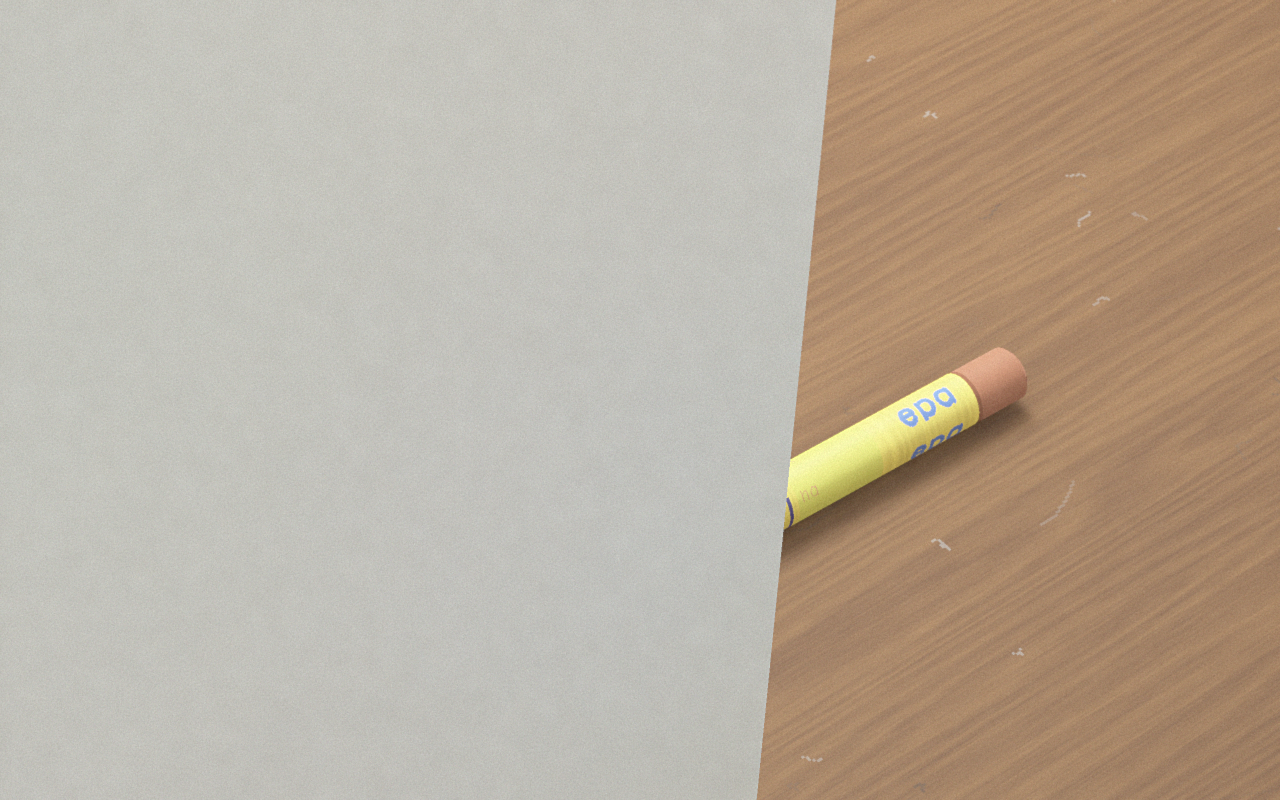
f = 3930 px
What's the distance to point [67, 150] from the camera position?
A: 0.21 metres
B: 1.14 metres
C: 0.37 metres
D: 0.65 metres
C: 0.37 metres
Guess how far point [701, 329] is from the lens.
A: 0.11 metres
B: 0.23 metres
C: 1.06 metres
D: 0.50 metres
D: 0.50 metres
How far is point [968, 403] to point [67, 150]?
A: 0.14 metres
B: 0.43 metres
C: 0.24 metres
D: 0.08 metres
B: 0.43 metres
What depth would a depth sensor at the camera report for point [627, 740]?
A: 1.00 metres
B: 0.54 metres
B: 0.54 metres
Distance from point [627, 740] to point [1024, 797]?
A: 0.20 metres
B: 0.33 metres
A: 0.20 metres
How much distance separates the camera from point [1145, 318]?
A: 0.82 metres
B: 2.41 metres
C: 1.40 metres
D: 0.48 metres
A: 0.82 metres
